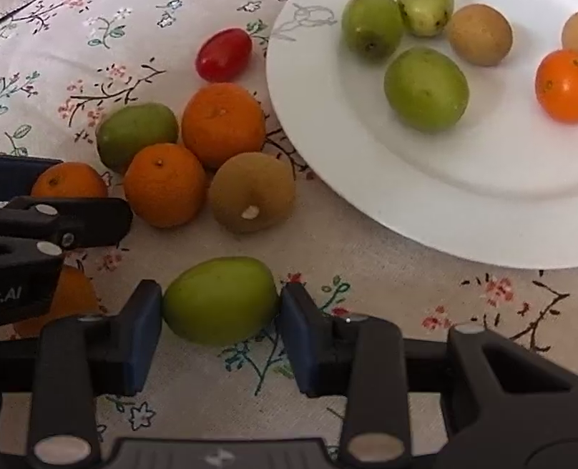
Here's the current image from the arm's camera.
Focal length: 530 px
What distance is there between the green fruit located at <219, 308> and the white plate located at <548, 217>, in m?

0.116

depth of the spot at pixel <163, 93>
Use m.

0.237

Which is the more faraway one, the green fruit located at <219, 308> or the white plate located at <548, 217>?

white plate

